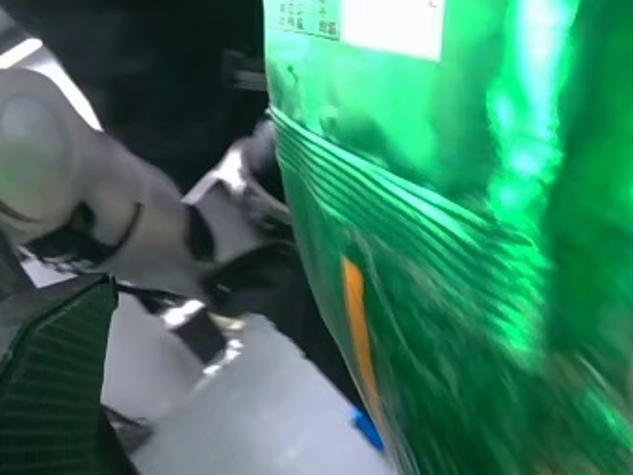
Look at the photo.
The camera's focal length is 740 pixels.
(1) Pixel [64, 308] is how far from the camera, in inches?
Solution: It's roughly 3.3 inches from the lens.
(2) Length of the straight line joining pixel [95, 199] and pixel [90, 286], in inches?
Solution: roughly 9.6 inches
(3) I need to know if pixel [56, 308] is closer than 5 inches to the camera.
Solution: Yes.
